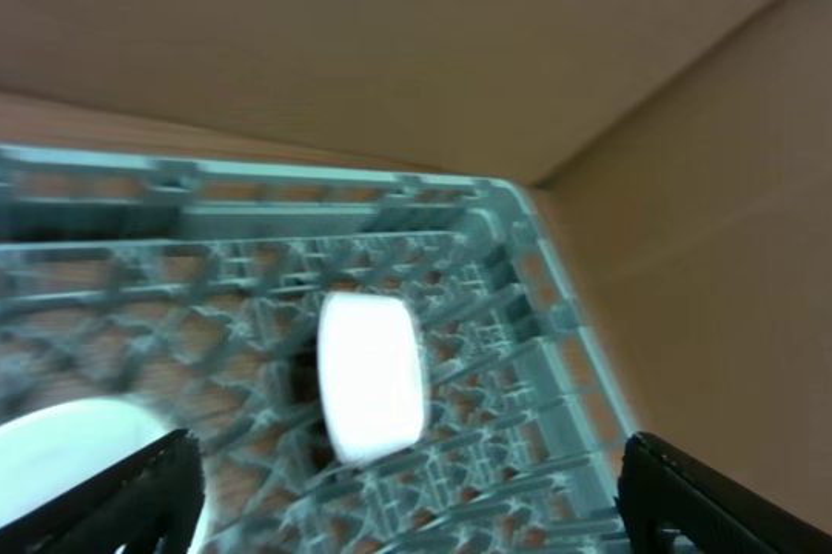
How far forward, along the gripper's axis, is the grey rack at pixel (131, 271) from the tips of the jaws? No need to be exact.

0.24 m.

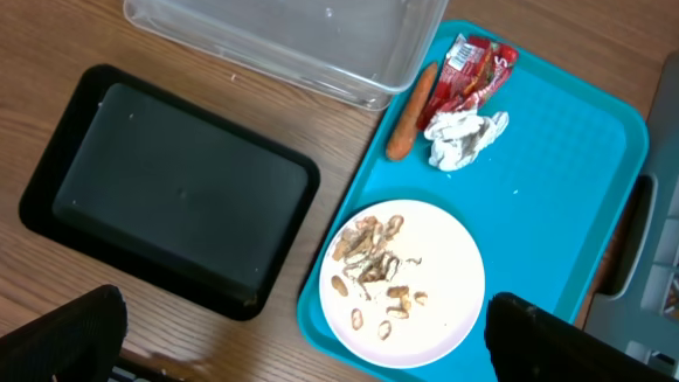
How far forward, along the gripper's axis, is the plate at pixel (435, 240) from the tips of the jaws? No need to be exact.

0.28 m.

